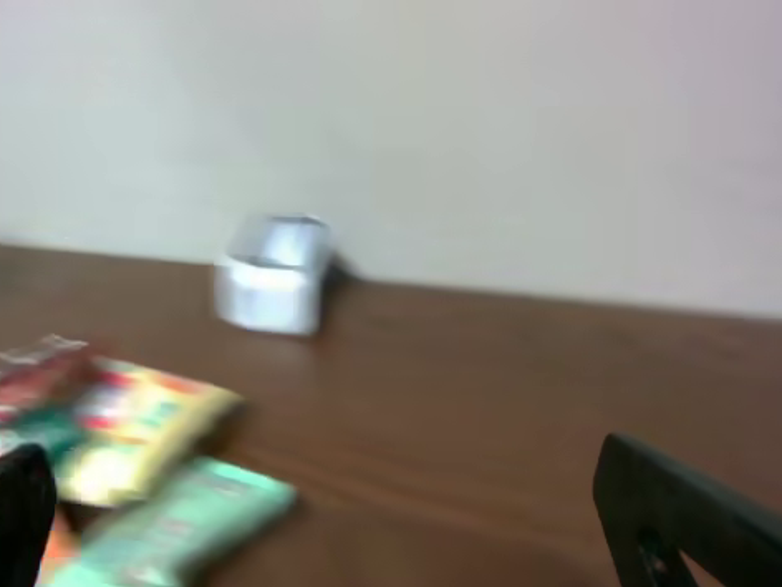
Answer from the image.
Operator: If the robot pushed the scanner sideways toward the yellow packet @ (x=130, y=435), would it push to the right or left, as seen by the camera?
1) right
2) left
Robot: 2
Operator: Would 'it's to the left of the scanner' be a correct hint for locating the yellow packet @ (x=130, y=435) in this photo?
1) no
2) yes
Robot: 2
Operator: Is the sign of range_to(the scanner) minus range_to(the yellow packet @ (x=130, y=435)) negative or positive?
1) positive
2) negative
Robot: 1
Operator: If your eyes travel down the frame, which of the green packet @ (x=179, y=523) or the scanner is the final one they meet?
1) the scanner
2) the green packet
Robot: 2
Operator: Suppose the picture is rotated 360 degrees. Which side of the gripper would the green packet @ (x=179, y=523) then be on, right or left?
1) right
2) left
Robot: 2
